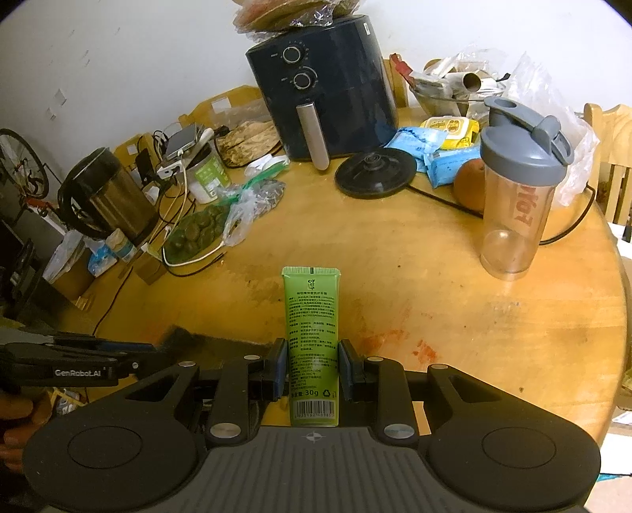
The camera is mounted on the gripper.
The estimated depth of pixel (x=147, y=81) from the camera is 871 mm.
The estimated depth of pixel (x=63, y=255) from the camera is 609 mm.
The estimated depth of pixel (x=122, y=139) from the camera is 1131 mm.
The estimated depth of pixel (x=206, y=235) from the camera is 534 mm.
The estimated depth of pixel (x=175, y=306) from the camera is 478 mm.
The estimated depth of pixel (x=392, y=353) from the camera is 313 mm.
